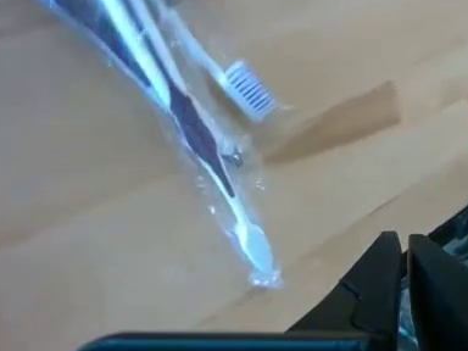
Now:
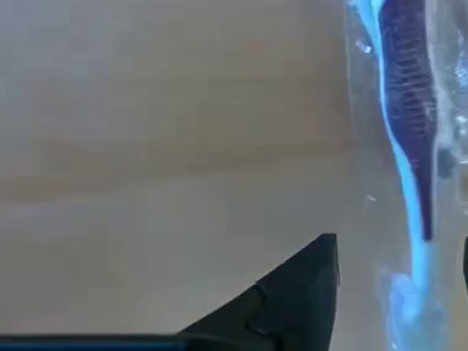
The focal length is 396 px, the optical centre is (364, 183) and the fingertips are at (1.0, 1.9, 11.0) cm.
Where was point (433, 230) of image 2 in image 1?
[234, 192]
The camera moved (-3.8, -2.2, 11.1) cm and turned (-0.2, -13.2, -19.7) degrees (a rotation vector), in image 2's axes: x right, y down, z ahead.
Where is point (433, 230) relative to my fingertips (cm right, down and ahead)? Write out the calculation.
In image 1: (234, 192)
Lens distortion: small
Corrected for the turn = (234, 192) rotated by (0.2, 13.2, 19.7) degrees = (332, 163)
Disparity in x = 332 - 433 = -101 px
Pixels from centre = 332 - 364 = -32 px
Depth = (focal length * move right - pixels from centre * move ahead) / disparity = (396 * (-3.8) - (-32) * 11.1) / (-101) = (-1504.8 - (-355.2)) / (-101) = -1149.6 / (-101) = 11.4 cm
Right of the camera = (x - centre x) * depth / focal length = (433 - 364) * 11.4 / 396 = 2.0 cm
Down from the camera = (y - centre y) * depth / focal length = (230 - 183) * 11.4 / 396 = 1.4 cm
From the fingertips = (right, down, depth) - fingertips = (2.0, 1.4, 11.4) - (1.0, 1.9, 11.0) = (1.0, -0.5, 0.4) cm
Between the fingers? maybe
